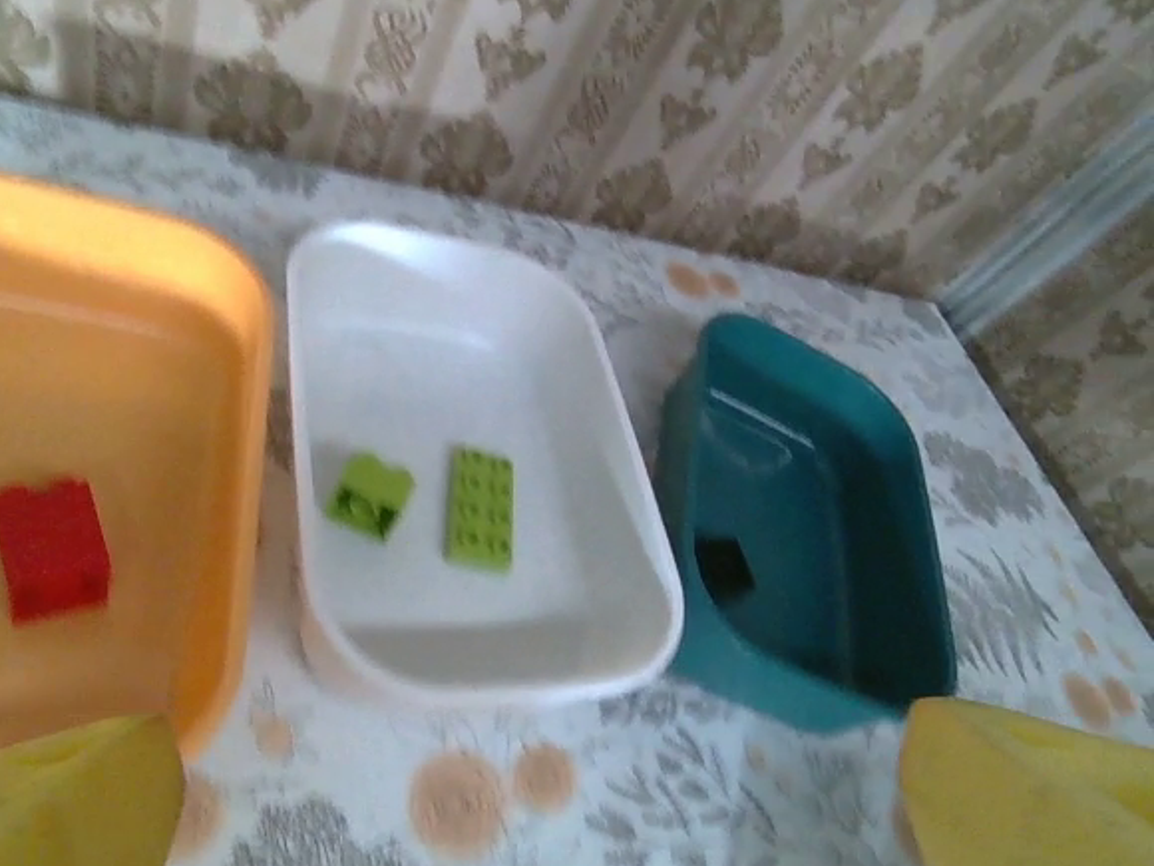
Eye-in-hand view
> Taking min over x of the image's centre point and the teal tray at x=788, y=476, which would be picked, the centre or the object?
the centre
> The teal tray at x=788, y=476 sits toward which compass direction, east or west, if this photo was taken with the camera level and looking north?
east
